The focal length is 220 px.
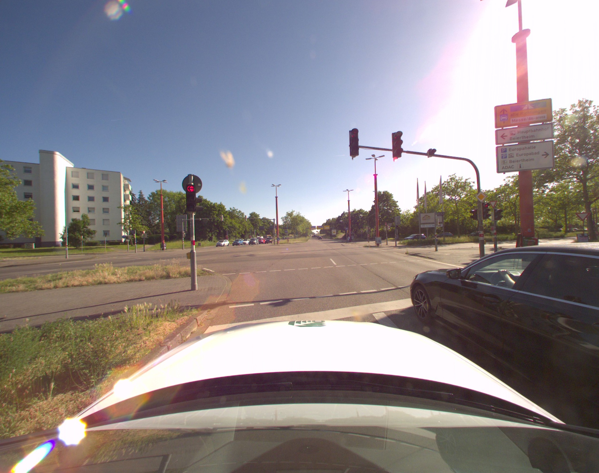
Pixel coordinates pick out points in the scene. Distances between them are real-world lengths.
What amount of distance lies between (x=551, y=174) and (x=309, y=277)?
2941cm

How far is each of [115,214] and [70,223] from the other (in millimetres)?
8360

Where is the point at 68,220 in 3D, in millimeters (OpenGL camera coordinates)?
(-54646, 3386, -52019)

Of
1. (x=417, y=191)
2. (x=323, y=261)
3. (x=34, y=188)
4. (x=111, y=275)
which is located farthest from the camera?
(x=34, y=188)

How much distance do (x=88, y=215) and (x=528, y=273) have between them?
74.9 metres

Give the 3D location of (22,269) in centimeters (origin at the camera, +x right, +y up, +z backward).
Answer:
(-1965, -236, -1565)

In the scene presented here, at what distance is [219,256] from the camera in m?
19.5

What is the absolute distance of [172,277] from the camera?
30.4 ft

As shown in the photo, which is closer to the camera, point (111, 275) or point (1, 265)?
point (111, 275)

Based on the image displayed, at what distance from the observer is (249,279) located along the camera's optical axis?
28.1 ft

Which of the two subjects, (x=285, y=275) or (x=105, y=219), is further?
(x=105, y=219)

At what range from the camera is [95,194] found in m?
54.6

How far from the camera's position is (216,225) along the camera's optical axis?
232 feet

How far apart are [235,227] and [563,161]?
7515 cm

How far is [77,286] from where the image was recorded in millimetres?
8201

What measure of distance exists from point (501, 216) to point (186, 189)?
18648 millimetres

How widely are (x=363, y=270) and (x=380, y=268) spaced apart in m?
1.08

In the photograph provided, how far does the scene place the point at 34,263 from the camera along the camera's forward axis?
20.4 meters

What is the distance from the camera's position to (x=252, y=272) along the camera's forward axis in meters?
10.0

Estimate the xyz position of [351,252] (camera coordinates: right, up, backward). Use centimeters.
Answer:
(440, -155, -2046)

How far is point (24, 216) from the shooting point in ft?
115

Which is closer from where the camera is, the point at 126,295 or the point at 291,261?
the point at 126,295

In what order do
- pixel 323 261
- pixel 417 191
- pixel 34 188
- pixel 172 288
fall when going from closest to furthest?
pixel 172 288 → pixel 323 261 → pixel 417 191 → pixel 34 188
